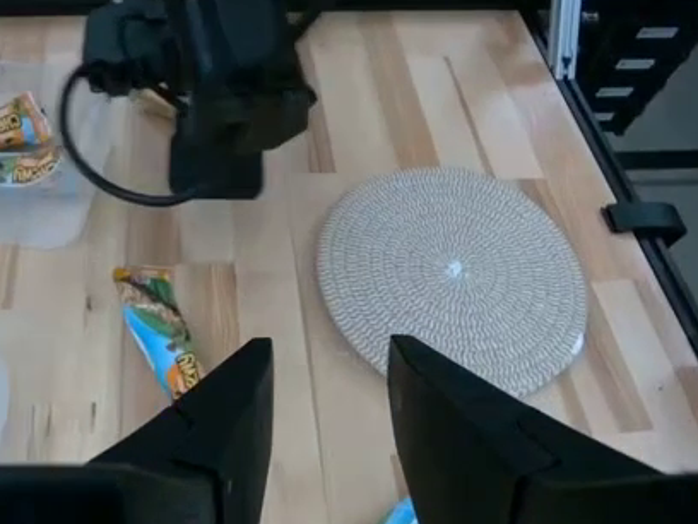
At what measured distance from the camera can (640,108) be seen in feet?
2.553

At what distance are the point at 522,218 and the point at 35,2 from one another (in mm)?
490

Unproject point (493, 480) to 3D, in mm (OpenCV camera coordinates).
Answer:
(16, 25, 66)

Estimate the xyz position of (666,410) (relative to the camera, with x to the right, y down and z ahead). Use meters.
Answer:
(0.211, 0.100, 0.395)

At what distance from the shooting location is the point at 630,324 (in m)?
0.427

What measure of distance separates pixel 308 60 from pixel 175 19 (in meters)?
0.285

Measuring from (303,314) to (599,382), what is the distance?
0.207m

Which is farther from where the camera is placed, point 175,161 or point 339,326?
point 339,326

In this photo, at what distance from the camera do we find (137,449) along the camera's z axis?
6.1cm

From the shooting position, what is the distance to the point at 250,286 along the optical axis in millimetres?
392

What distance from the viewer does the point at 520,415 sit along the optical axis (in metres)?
0.074

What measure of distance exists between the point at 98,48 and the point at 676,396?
0.442m

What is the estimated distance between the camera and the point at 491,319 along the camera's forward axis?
15.80 inches

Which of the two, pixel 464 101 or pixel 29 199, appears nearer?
pixel 29 199

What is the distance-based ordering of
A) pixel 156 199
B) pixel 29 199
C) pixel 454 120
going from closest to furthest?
pixel 156 199
pixel 29 199
pixel 454 120

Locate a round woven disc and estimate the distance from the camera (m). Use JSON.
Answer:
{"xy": [452, 279], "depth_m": 0.414}

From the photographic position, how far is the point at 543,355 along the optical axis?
0.393m

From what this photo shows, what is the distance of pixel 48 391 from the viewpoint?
0.328 m
